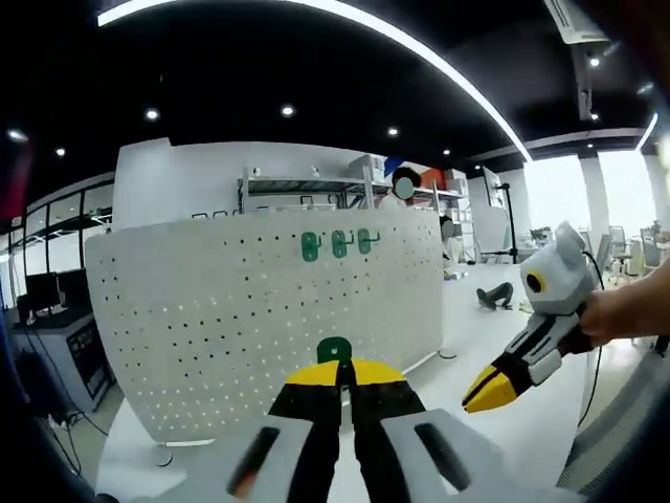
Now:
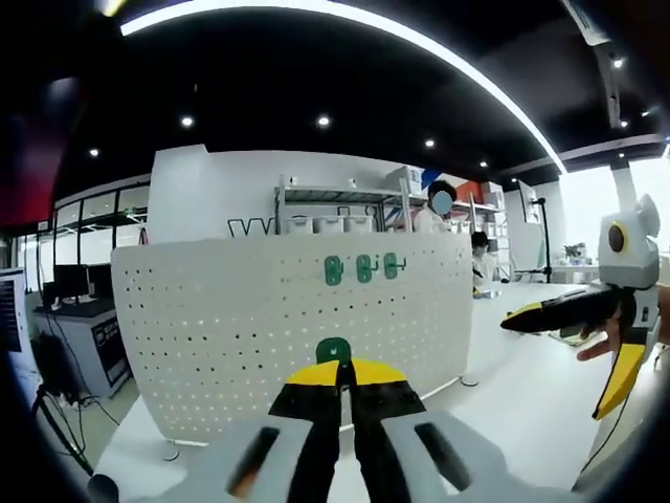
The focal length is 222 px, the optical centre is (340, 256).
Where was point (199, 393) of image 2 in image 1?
[184, 387]
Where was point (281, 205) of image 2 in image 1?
[244, 197]
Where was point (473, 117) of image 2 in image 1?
[438, 107]
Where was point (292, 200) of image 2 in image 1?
[255, 191]
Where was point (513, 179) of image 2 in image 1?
[477, 166]
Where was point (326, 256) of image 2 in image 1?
[302, 232]
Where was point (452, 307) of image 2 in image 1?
[425, 282]
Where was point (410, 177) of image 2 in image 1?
[373, 165]
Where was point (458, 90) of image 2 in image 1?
[424, 80]
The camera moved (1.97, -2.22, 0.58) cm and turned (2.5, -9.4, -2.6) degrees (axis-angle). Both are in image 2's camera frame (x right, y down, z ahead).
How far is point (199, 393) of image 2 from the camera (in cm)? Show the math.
In image 1: (184, 387)
Lens distortion: too large to triangulate
Estimated depth ~ 24.9 cm
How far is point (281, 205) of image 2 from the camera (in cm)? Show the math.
In image 1: (244, 197)
Lens distortion: too large to triangulate
Estimated depth ~ 204.3 cm
